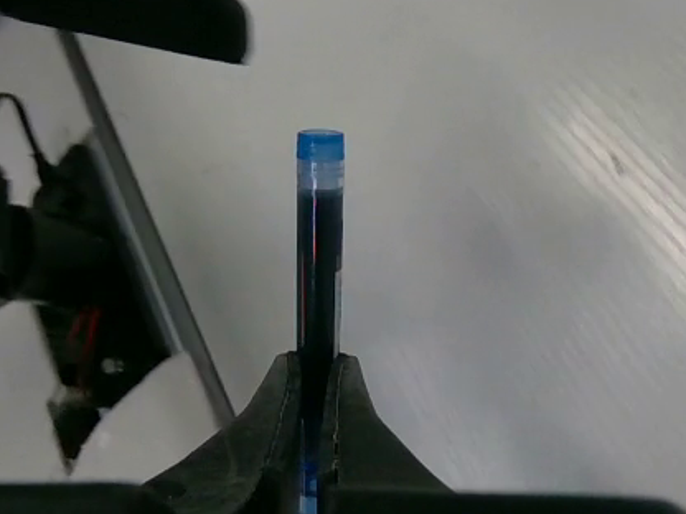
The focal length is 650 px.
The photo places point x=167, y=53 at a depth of 46.8 cm.
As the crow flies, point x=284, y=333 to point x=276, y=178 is 9.3 cm.
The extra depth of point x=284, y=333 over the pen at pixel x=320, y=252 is 22.7 cm.
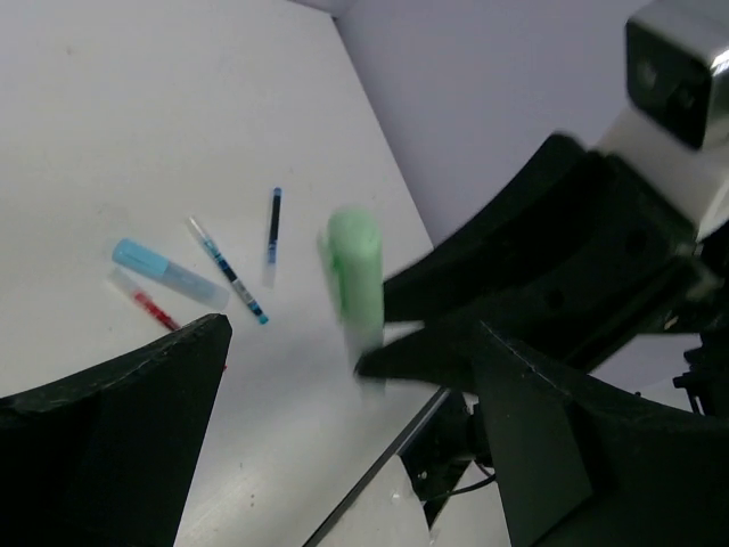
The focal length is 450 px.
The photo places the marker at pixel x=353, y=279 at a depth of 14.7 cm.
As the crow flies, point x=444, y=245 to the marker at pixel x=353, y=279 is 6.5 cm.
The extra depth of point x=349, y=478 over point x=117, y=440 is 44.8 cm.
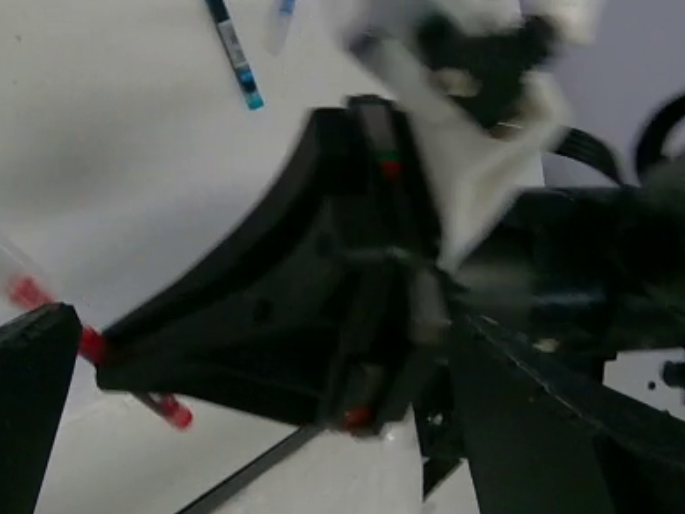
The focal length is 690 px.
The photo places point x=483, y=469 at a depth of 12.5 cm.
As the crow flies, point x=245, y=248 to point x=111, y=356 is 6.5 cm.
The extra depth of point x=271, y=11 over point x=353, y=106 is 26.0 cm.
